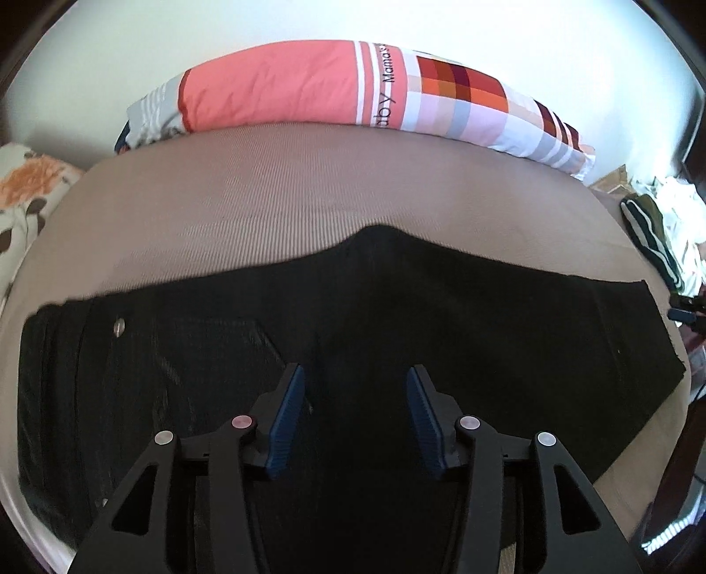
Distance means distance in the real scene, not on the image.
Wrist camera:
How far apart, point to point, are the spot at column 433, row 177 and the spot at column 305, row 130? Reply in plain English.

The spot at column 433, row 177 and the spot at column 305, row 130 sit about 8.2 inches from each other.

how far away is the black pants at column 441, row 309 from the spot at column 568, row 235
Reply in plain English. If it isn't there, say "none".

The actual distance between the spot at column 568, row 235 and the black pants at column 441, row 309 is close to 11.5 inches.

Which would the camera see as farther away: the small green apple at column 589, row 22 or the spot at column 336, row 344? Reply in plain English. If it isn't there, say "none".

none

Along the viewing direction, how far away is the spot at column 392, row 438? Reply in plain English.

The spot at column 392, row 438 has a depth from the camera of 5.2 inches.

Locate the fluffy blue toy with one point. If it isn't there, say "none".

none

